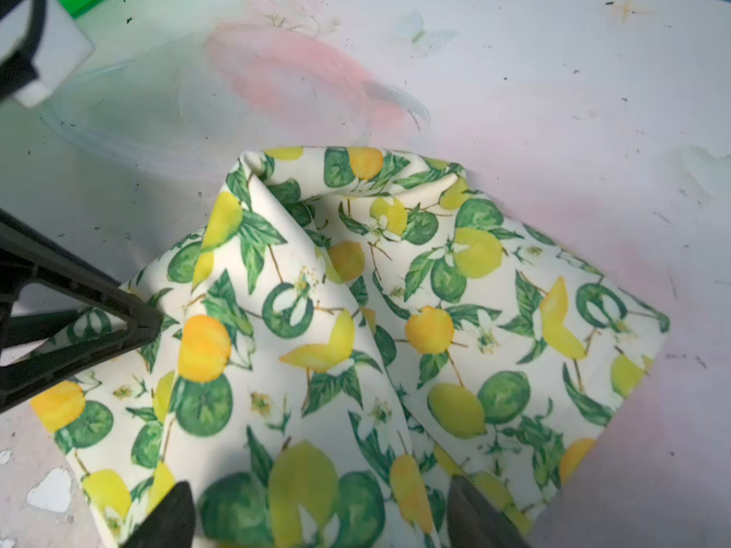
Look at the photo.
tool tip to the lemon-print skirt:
9.4 centimetres
